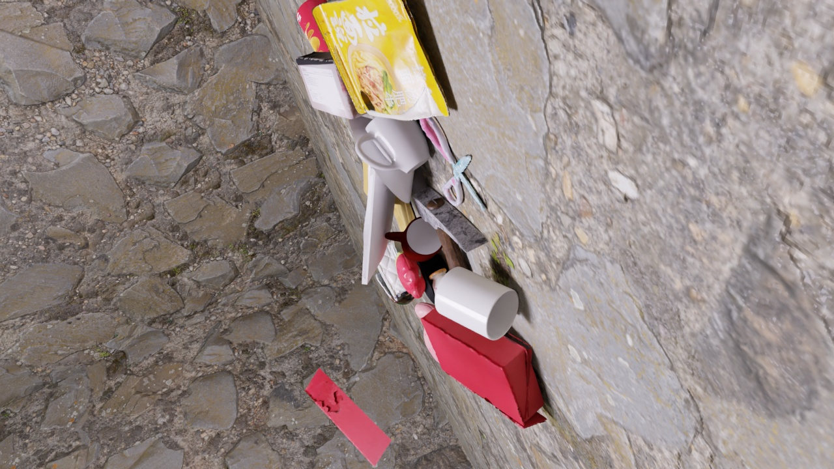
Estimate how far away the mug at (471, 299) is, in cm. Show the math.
Opposite edges: (434, 283), (513, 321)
True span ≈ 12.4 cm
Apparent span = √((513 - 434)² + (321 - 283)²) = 88 px
Focal length ≈ 600 px
Distance = focal length · true span / apparent span = 600 · 12.4 / 88 = 84.5 cm
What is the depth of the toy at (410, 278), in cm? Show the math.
Opposite edges: (400, 253), (419, 298)
True span ≈ 9.5 cm
Apparent span = √((419 - 400)² + (298 - 253)²) = 49 px
Distance = focal length · true span / apparent span = 600 · 9.5 / 49 = 116.3 cm
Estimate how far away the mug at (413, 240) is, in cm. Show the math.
Opposite edges: (389, 232), (424, 261)
True span ≈ 8.3 cm
Apparent span = √((424 - 389)² + (261 - 232)²) = 45 px
Distance = focal length · true span / apparent span = 600 · 8.3 / 45 = 110.7 cm
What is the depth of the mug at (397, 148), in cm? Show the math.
Opposite edges: (355, 147), (428, 147)
True span ≈ 11.0 cm
Apparent span = 428 - 355 = 73 px
Distance = focal length · true span / apparent span = 600 · 11.0 / 73 = 90.4 cm
